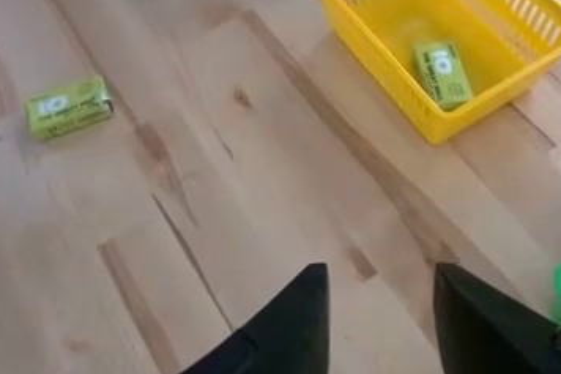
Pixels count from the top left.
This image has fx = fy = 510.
Estimate the small green box @ (71, 106)'s real width, not how big it looks in the image. (in cm) Roughly is fine. Leave out the unit.

3

Checking: how far is the small green box @ (71, 106) from my camera right now, in cm? Roughly is fine. Leave out the unit.

34

